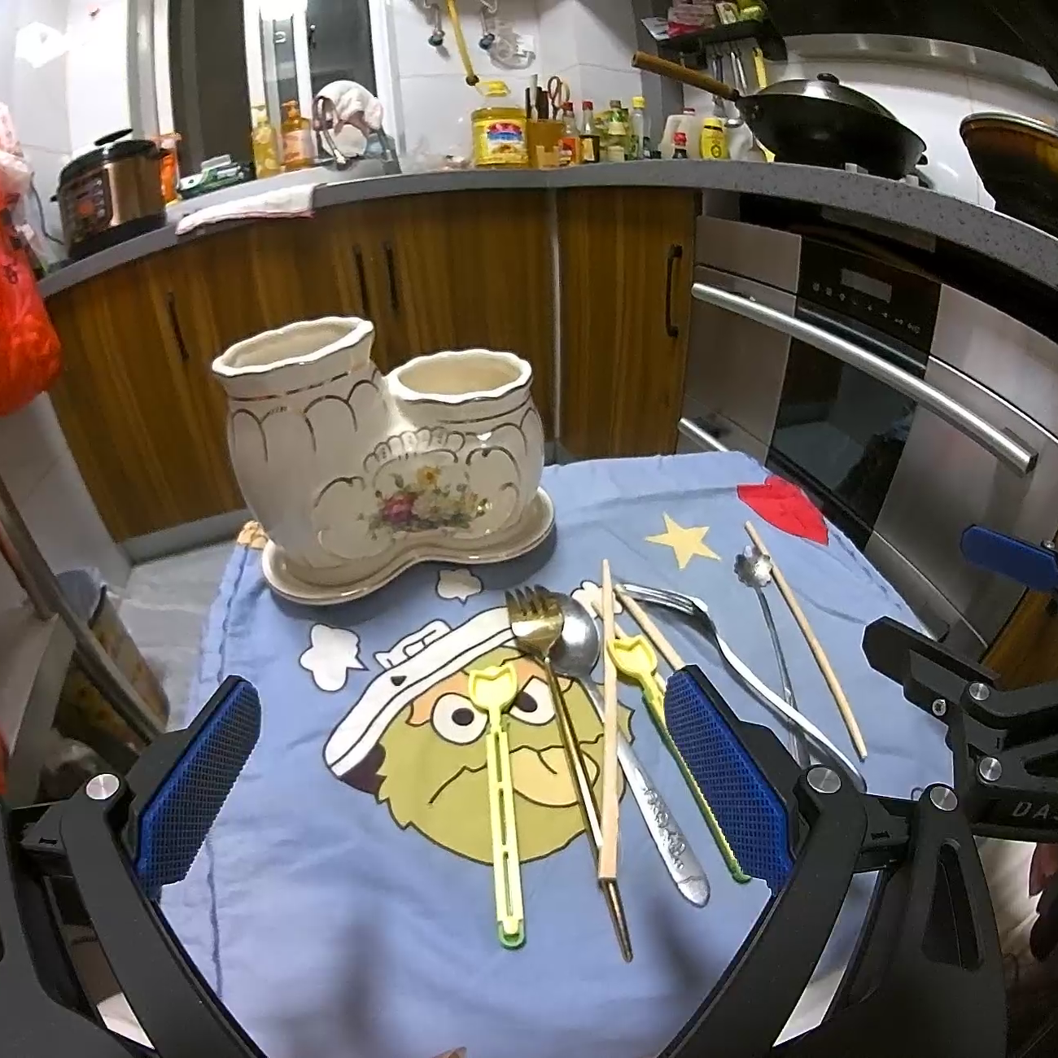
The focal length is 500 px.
Operator: Give a pixel on a gold fork, and its distance along the optical axis in centimetres. If it isn't there, say "missing".
Robot: [537, 611], 26 cm
Operator: Give a pixel on the ceramic holder, and its distance along the optical axis in centimetres. If it isn't there, say "missing".
Robot: [381, 465], 24 cm
Operator: At which pixel can you see a wooden chopstick, and how far away, in centimetres? If it isn't there, say "missing".
Robot: [611, 733], 21 cm
Operator: Do you see a silver spoon anywhere? Yes or no?
Robot: Yes
